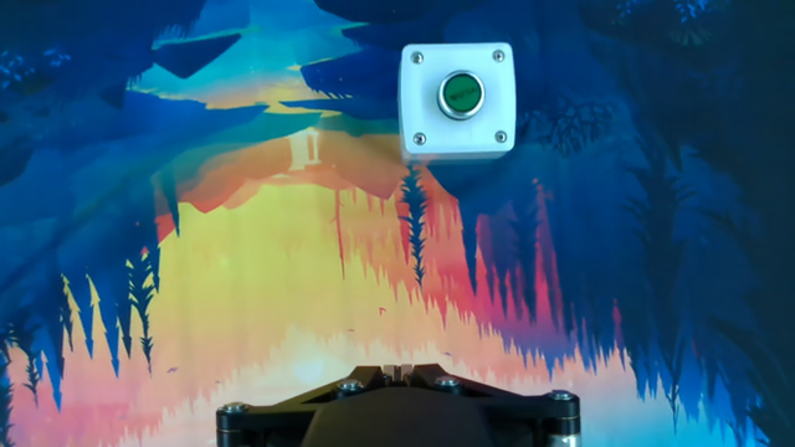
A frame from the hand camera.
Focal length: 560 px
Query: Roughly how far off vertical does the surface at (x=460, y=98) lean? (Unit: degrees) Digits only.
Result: 85
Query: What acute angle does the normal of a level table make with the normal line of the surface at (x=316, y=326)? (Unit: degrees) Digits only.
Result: 0
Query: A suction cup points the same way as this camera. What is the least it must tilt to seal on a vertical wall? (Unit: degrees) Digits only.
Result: 87
